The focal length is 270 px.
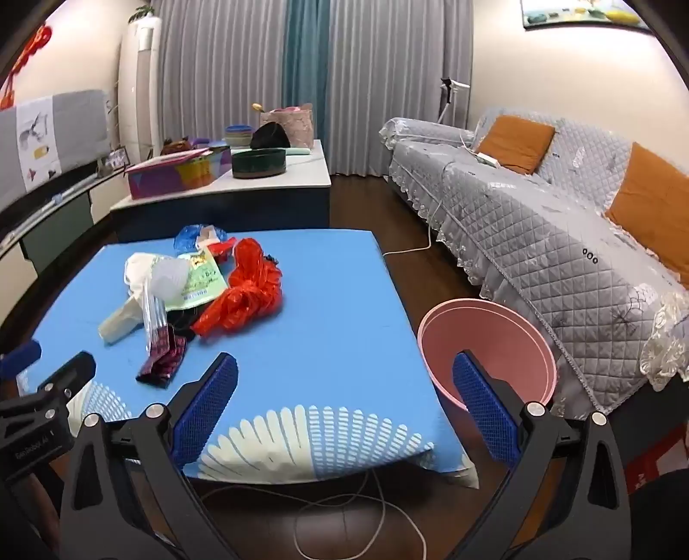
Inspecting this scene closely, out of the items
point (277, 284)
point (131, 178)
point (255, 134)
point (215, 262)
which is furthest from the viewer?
point (255, 134)

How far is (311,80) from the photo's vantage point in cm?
170.8

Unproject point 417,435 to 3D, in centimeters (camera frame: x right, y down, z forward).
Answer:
(7.0, 14.8, 21.8)

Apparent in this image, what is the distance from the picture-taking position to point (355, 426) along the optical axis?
0.226m

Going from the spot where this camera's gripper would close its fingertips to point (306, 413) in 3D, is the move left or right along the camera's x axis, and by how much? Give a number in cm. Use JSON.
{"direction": "left", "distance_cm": 3.8}

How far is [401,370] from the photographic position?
0.938 feet

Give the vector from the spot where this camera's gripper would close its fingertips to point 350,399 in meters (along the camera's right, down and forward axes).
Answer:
(0.005, 0.084, 0.124)

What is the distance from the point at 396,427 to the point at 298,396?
0.344 ft

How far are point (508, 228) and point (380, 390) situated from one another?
2.132 ft

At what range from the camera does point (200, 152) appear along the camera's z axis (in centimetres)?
52.8

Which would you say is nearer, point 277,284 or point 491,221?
point 277,284

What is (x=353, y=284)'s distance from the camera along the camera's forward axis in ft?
1.369

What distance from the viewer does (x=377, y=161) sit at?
2252 millimetres

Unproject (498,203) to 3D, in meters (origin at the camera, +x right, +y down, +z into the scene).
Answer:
(0.474, -0.243, 0.690)

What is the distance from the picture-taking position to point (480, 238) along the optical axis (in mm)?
803

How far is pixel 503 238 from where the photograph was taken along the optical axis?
684 millimetres

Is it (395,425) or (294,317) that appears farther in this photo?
(294,317)

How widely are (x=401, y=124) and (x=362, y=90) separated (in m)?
0.639

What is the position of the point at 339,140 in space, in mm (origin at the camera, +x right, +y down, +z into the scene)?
(-48, -1260, 2106)

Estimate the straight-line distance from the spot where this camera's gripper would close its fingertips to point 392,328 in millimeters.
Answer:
223

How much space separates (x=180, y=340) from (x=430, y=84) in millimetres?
2647

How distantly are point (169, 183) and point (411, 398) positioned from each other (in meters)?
0.656

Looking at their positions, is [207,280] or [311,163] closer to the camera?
[207,280]

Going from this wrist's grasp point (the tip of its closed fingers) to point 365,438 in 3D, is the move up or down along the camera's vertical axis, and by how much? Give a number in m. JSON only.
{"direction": "down", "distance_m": 0.108}

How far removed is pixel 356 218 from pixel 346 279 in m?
1.098

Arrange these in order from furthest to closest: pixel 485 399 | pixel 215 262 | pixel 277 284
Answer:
pixel 215 262, pixel 277 284, pixel 485 399

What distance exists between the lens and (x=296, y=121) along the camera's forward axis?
2.983 ft
